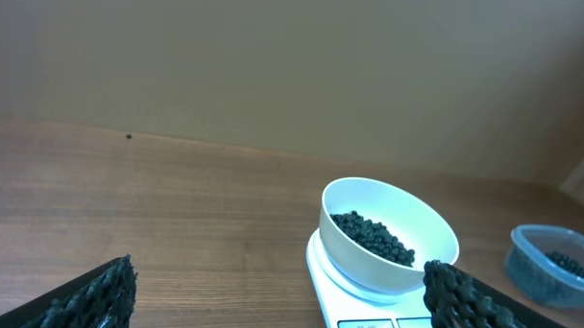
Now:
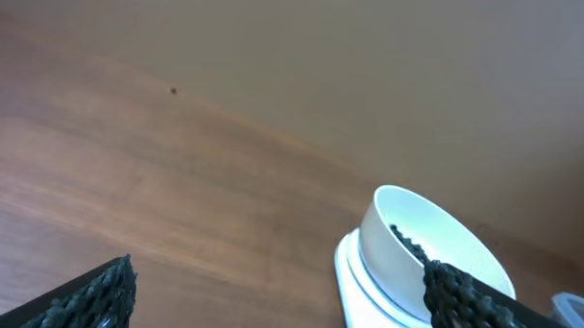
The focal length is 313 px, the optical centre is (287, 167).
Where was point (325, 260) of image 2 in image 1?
[298, 260]
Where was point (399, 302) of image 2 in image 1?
[362, 284]
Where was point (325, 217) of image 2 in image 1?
[293, 217]
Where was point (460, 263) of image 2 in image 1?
[418, 229]
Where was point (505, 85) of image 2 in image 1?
[434, 46]
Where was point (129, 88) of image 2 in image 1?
[82, 147]
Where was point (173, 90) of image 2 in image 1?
[128, 136]
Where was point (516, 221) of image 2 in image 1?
[481, 163]
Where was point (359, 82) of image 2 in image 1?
[299, 80]
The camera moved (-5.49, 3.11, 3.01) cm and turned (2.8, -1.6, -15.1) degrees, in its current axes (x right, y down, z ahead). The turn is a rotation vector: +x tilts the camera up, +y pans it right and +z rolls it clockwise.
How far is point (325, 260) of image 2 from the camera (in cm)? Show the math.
Match in image 1: (298, 260)
Lens distortion: small
With the camera's turn undone = (298, 260) rotated by (-2.8, 1.6, 15.1) degrees = (280, 278)
Parallax in x = 280 - 325 = -45 px
Pixels from centre = 280 - 287 = -7 px
Depth = (focal length × move right - pixels from centre × move ahead) / parallax = (313 × (-5.49) - (-7) × 3.01) / (-45) = (-1718.37 - (-21.07)) / (-45) = -1697.3 / (-45) = 37.7 cm
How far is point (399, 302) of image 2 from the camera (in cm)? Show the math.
Match in image 1: (362, 284)
Lens distortion: small
With the camera's turn undone = (362, 284) rotated by (-2.8, 1.6, 15.1) degrees = (337, 320)
Parallax in x = 337 - 399 = -62 px
Pixels from centre = 337 - 287 = 50 px
Depth = (focal length × move right - pixels from centre × move ahead) / parallax = (313 × (-5.49) - 50 × 3.01) / (-62) = (-1718.37 - 150.5) / (-62) = -1868.87 / (-62) = 30.1 cm
